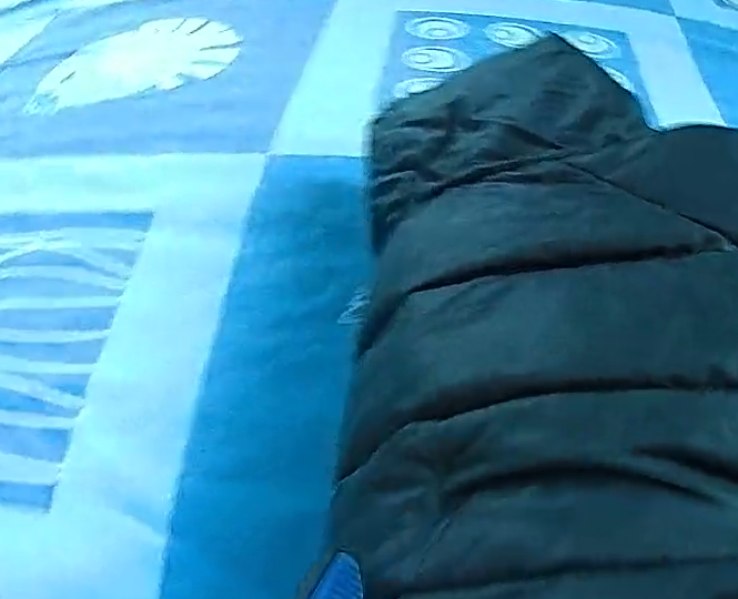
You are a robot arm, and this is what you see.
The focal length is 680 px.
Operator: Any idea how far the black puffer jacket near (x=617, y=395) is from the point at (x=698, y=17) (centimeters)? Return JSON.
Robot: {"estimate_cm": 44.5}
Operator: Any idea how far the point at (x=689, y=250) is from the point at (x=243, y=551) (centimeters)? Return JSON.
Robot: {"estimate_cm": 15.4}
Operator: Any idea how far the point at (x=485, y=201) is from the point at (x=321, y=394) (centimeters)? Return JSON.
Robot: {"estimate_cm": 8.6}
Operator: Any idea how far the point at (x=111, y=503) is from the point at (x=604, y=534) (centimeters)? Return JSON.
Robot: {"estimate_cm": 15.9}
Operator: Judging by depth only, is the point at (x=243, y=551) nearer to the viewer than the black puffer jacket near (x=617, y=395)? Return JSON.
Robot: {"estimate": false}
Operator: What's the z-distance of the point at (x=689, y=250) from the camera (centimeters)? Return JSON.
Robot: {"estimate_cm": 15.7}
